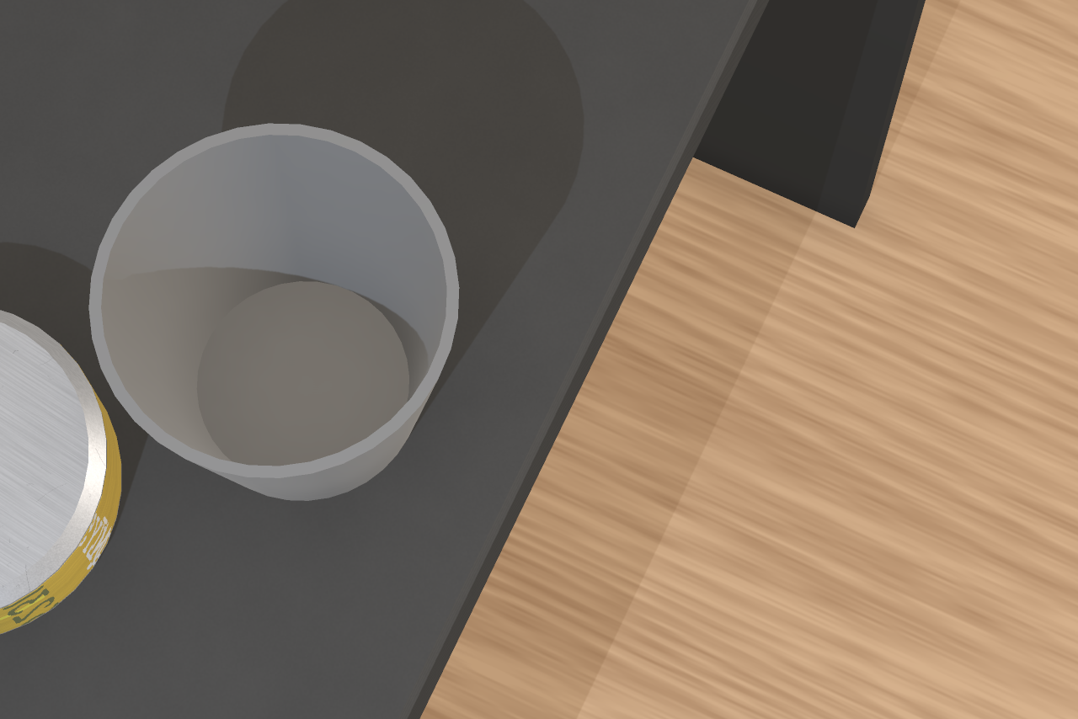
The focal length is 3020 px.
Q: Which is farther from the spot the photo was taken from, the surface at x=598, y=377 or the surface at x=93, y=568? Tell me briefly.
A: The surface at x=598, y=377 is the farther one.
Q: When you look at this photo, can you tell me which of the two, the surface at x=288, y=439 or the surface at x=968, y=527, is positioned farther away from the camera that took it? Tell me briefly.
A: Farther: the surface at x=968, y=527
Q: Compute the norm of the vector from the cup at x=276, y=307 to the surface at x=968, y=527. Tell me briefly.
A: Somewhere around 0.85 m.
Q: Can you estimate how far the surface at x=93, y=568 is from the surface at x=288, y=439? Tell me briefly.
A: They're about 0.06 m apart.
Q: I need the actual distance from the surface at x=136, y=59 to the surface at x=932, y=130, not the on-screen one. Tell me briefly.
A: Looks like 0.89 m.
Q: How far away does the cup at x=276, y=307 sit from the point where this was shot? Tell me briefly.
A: Roughly 0.82 m.
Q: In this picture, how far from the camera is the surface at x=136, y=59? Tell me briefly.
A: That's 0.84 m.
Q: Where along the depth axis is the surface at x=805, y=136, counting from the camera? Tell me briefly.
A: Estimated at 1.56 m.
